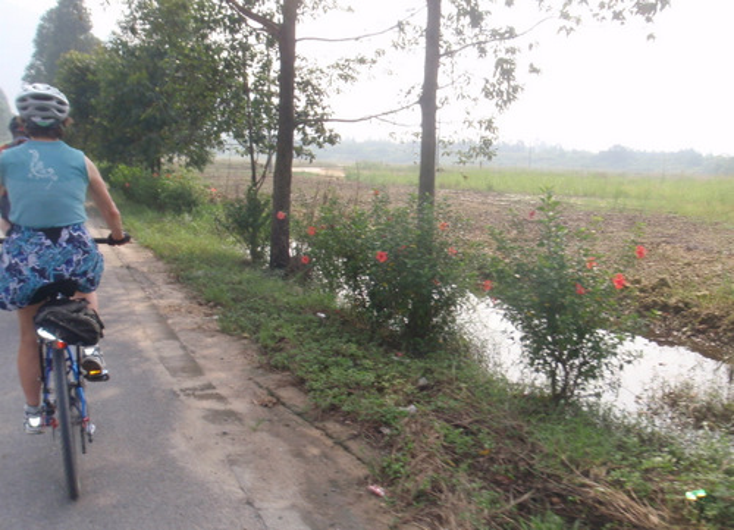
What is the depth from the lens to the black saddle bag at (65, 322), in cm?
318.6
